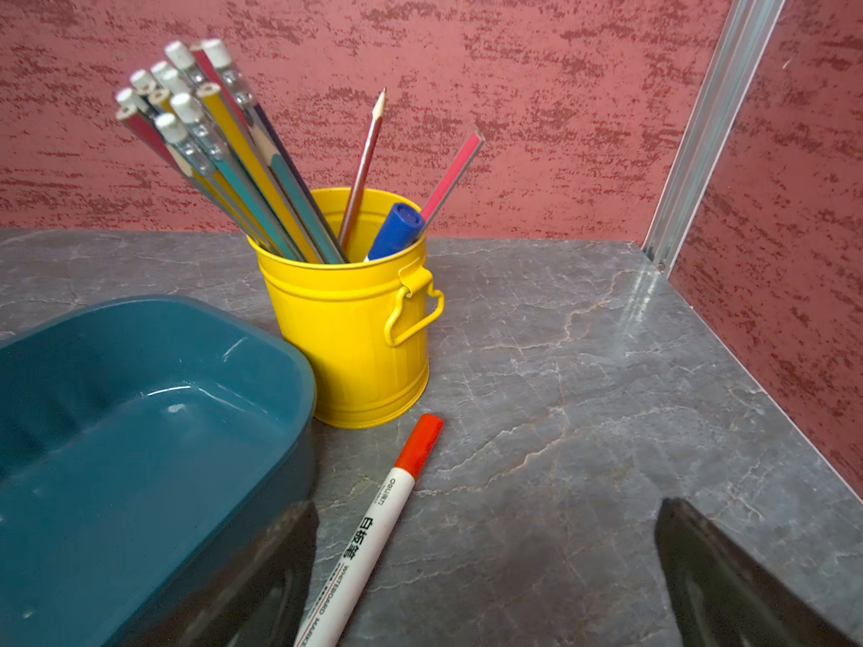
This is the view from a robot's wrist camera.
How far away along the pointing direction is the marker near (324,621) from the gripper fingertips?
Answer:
The gripper's remaining advance to be level with the marker near (324,621) is 1.9 cm.
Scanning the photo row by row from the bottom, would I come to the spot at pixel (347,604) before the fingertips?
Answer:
Yes.
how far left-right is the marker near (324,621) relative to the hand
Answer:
The horizontal offset in the image from the tool tip to the marker near (324,621) is 6.6 cm left.
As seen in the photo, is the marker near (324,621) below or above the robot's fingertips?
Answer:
The marker near (324,621) appears below the robot's fingertips in the photo.
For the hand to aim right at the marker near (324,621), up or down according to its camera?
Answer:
To face the marker near (324,621) head-on, the arm should shift in its camera frame down.
